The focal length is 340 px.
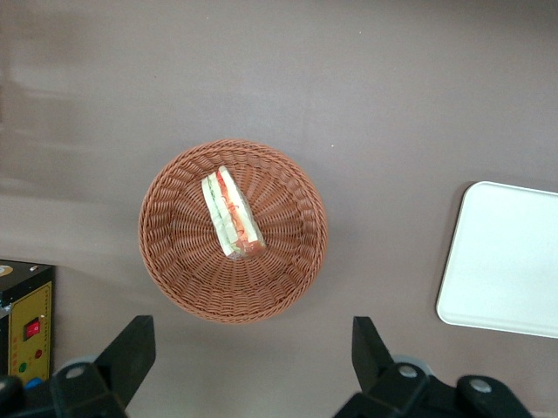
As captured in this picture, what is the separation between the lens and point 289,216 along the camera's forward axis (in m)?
0.56

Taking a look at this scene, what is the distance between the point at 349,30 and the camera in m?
0.54

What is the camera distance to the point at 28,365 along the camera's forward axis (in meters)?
0.53

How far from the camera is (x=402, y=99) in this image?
556mm

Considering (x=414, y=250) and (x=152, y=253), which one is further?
(x=414, y=250)

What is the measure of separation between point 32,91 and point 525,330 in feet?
3.11

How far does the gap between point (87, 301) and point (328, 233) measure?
0.44 metres

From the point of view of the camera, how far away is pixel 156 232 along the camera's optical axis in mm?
539

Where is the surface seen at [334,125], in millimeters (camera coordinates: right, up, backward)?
(87, 145, -558)

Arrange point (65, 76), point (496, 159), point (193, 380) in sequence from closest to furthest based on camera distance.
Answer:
point (65, 76) → point (496, 159) → point (193, 380)

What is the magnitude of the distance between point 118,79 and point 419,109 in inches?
19.33

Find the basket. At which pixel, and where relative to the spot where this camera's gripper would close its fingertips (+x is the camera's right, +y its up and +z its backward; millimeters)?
[174,260], offset (-166, -27, -402)

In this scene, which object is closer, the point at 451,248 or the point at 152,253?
the point at 152,253

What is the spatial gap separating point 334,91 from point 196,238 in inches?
13.02

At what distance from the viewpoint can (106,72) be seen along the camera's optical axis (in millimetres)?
530

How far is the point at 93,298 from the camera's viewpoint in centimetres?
58.8

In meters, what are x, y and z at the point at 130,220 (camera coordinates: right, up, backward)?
(-0.255, -0.012, -0.569)

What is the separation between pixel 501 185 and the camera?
580mm
